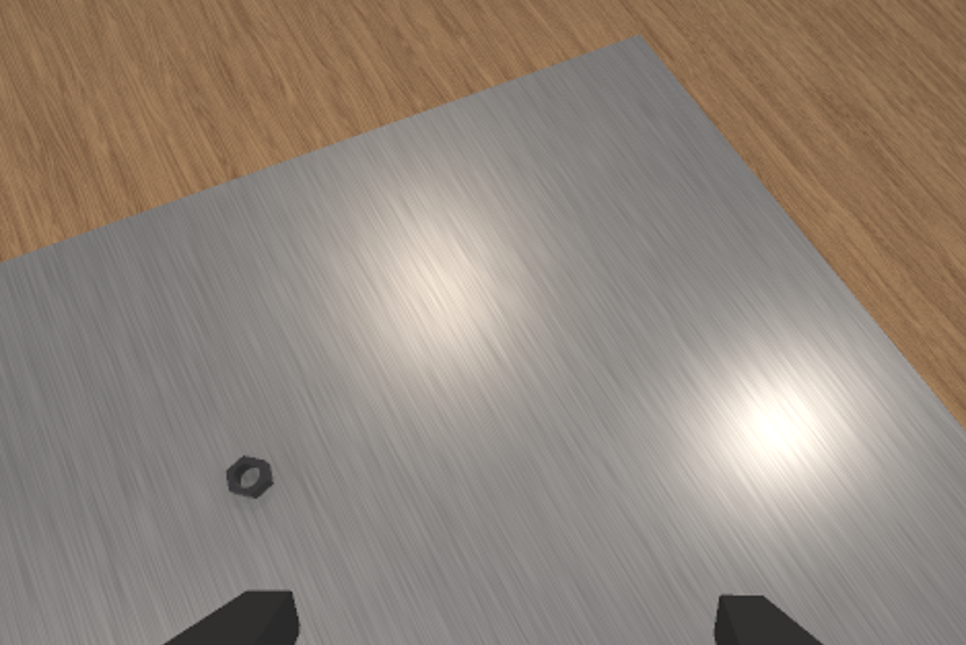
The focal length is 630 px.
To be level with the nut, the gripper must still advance 14.3 centimeters.
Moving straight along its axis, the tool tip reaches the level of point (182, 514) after 13.0 centimeters.
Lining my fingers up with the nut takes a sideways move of 13.2 centimeters to the left.
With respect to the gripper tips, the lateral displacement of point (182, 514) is 15.5 centimeters to the left.
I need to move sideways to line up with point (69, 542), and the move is 19.8 centimeters to the left.
